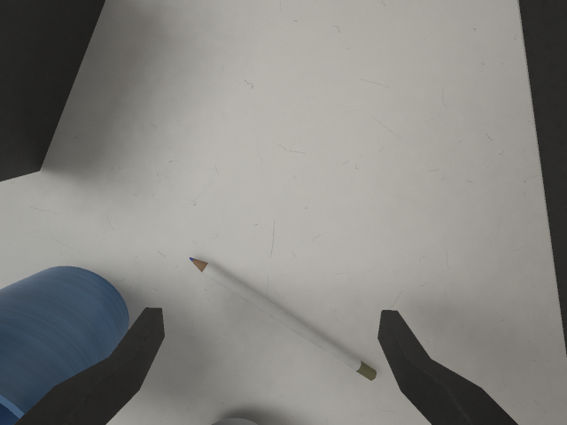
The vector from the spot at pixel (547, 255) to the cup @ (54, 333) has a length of 9.9 inches.
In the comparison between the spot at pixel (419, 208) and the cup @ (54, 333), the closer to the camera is the cup @ (54, 333).
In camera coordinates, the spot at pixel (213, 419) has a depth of 8.9 inches.
